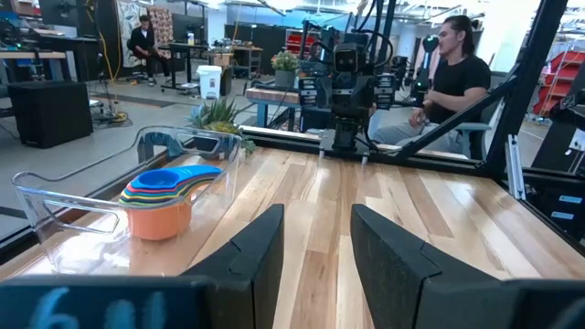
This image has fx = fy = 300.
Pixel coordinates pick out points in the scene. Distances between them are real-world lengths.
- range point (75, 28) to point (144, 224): 4362 mm.
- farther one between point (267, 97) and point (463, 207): Point (267, 97).
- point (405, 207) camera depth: 536 mm.
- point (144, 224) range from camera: 358 mm.
